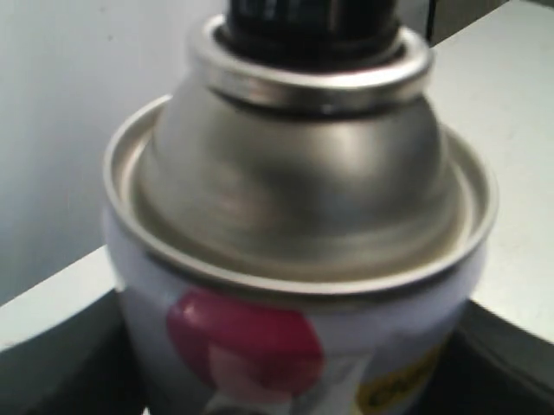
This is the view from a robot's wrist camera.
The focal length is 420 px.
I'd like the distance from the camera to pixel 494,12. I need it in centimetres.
64.7

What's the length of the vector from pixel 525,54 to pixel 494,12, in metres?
0.120

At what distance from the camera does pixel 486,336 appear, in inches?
3.0

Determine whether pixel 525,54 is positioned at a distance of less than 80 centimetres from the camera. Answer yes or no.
yes

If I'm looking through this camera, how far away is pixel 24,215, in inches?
20.8

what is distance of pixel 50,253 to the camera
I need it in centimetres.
57.7

